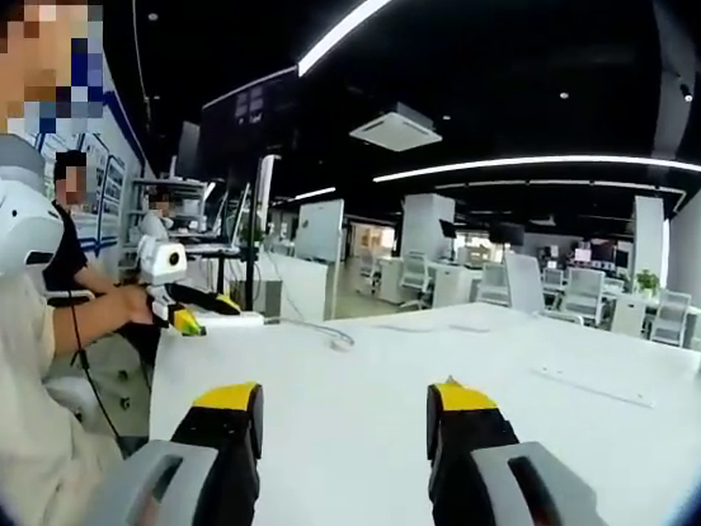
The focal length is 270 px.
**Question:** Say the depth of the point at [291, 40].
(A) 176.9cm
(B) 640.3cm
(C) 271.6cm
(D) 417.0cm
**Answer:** (A) 176.9cm

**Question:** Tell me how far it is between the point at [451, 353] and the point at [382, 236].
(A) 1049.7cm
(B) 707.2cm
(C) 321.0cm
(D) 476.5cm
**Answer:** (D) 476.5cm

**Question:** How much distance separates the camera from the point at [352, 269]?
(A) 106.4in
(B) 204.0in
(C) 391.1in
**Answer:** (B) 204.0in

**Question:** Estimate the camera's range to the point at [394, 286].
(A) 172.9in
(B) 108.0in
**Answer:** (A) 172.9in

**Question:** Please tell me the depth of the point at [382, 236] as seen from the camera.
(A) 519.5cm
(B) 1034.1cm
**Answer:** (A) 519.5cm

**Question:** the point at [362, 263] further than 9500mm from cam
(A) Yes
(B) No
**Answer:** (B) No

